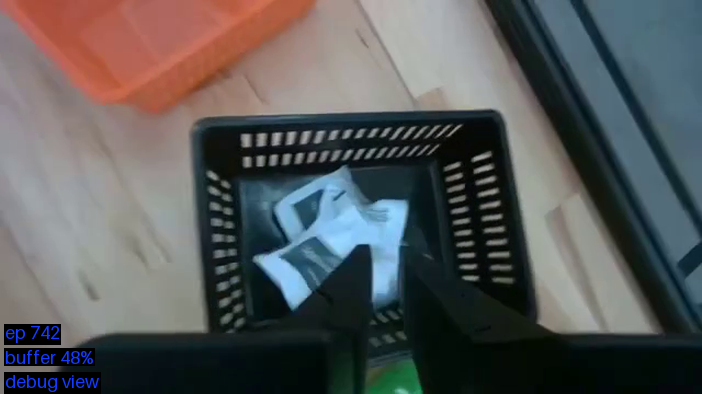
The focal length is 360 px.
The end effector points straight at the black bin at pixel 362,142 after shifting 0.3 inches left and 0.7 inches up.
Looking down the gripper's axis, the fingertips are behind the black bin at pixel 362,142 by 3.6 inches.
